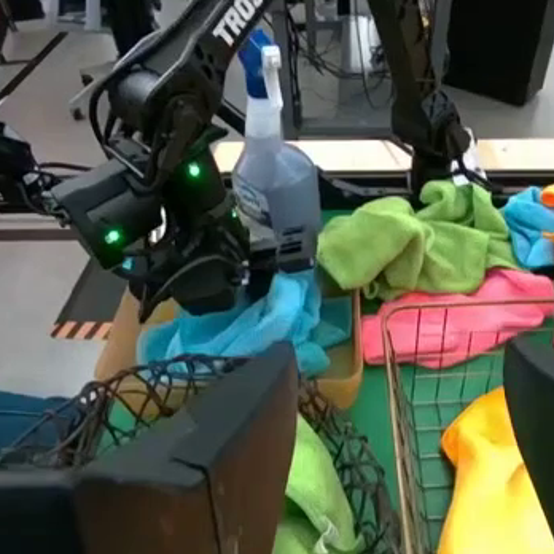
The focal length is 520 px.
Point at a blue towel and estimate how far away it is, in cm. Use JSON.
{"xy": [233, 333], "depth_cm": 48.9}
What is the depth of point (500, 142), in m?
0.864
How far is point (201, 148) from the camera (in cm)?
42.2
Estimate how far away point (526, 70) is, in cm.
262.1
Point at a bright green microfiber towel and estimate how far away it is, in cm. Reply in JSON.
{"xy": [392, 252], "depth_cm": 53.5}
